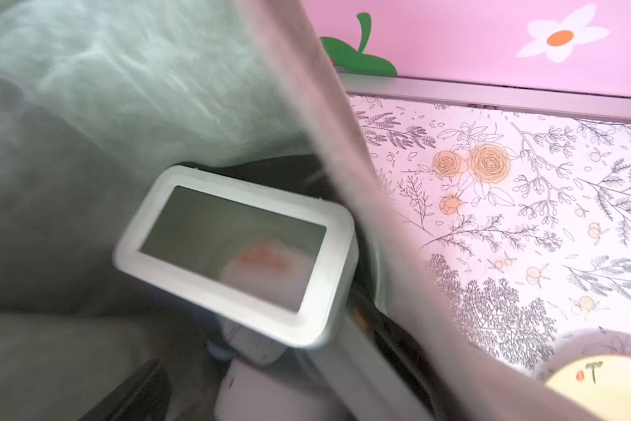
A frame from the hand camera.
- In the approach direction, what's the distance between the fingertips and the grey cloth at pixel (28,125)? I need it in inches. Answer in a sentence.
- The forward offset of the grey cloth at pixel (28,125) from the gripper's fingertips along the gripper's pointing direction is 2.6 inches.
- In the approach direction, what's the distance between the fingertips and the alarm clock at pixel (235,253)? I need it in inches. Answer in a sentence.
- The forward offset of the alarm clock at pixel (235,253) from the gripper's fingertips along the gripper's pointing direction is 2.9 inches.
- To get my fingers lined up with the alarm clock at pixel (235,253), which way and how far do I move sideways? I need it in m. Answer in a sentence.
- Taken left-right from the claw, the alarm clock at pixel (235,253) is located 0.045 metres to the left.
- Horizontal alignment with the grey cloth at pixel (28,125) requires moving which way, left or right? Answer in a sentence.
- Horizontally, the grey cloth at pixel (28,125) is offset from the gripper to the left.
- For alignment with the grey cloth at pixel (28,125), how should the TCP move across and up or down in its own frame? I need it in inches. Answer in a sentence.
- In the gripper's frame, pointing the fingers straight at the grey cloth at pixel (28,125) calls for a shift of 4.9 inches to the left and 2.3 inches up.
